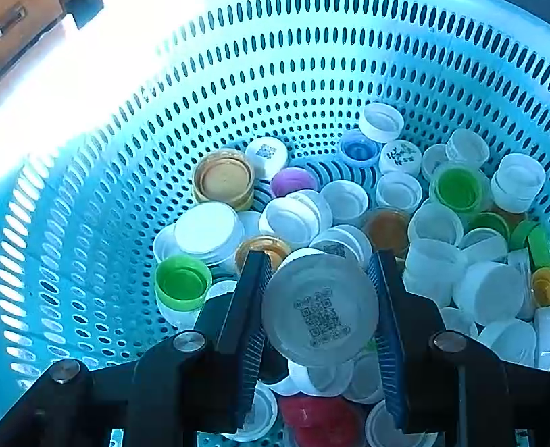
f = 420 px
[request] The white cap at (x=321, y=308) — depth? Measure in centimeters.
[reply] The depth is 10.7 cm.
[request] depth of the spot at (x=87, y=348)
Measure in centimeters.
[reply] Maybe 19.1 cm.
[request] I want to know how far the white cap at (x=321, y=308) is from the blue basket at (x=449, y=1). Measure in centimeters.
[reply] 20.8 cm or so.
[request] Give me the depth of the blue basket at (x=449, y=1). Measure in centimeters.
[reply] About 20.9 cm.
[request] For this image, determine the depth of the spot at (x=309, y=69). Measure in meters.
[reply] It's roughly 0.253 m from the lens.
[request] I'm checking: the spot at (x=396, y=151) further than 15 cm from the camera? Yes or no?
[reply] yes
